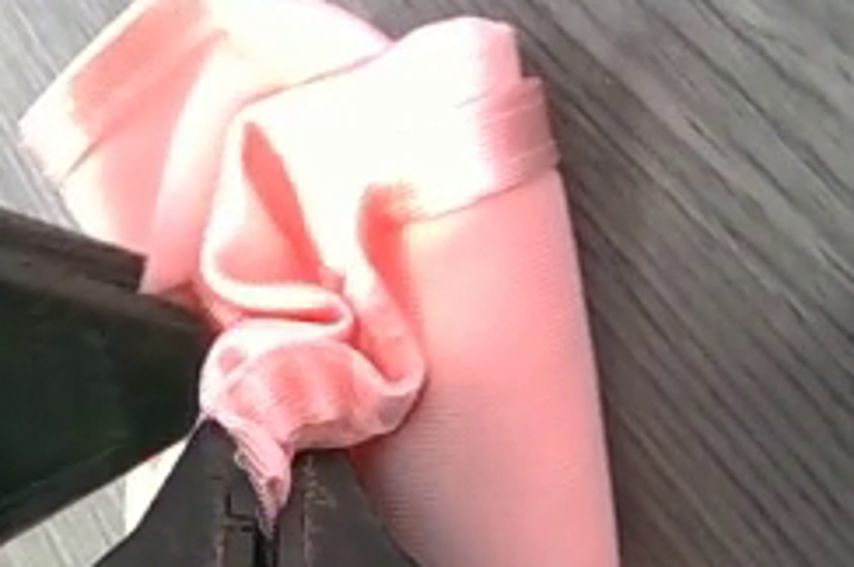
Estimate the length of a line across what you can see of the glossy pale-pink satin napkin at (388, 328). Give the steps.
True size ≈ 3.8 cm
Edges: (233, 432), (565, 212)
Size in pixels = sqrt((565 - 233)^2 + (432 - 212)^2) = 398 px
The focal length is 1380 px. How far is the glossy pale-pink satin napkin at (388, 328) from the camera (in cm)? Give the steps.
Depth = focal length * true size / size in pixels = 1380 * 3.8 / 398 = 13.2 cm
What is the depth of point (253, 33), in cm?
13.9
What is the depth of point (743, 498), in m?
0.12
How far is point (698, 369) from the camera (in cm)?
12.6
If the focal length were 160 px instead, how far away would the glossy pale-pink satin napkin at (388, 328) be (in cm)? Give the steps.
Depth = focal length * true size / size in pixels = 160 * 3.8 / 398 = 1.5 cm
